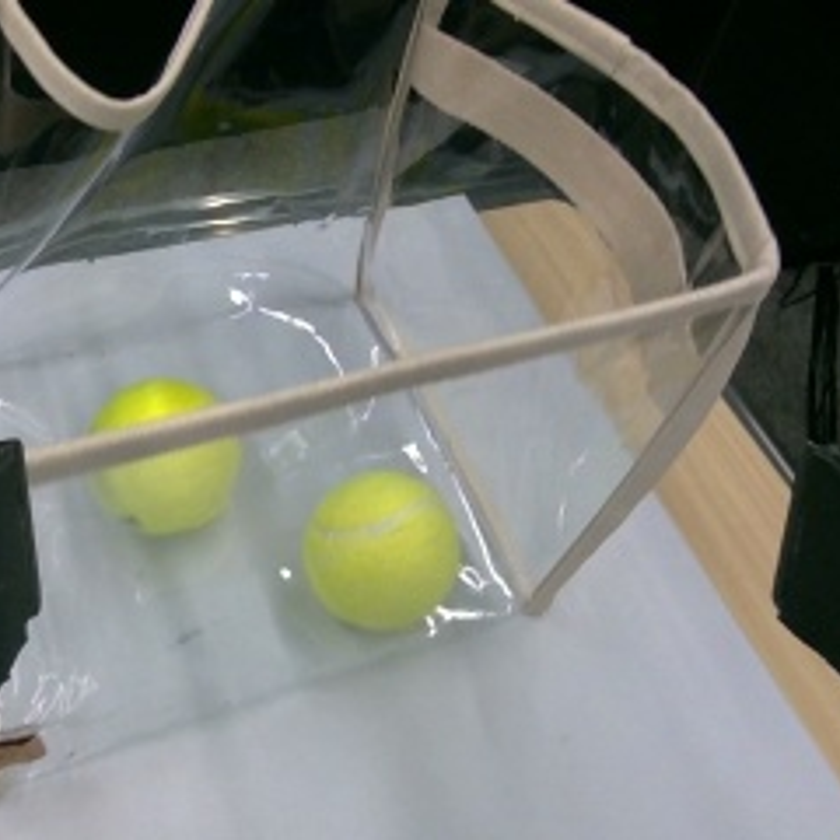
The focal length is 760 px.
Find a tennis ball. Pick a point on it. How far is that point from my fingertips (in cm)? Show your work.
Where the fingertips would meet: pixel (398, 463), depth ≈ 11.2 cm
Tennis ball: pixel (383, 551), depth ≈ 29.5 cm
Ahead = object depth − fingertip depth = 29.5 − 11.2 = 18.3 cm
Right of the fingertips ≈ 0.9 cm
Down from the fingertips ≈ 4.5 cm
Distance = √(ahead² + right² + down²) = √(18.3² + 0.9² + 4.5²) = 18.9 cm
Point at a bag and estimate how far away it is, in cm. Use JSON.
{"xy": [404, 236], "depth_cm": 47.9}
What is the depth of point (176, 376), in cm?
40.0
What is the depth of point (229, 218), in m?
0.459
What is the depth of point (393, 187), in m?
0.372
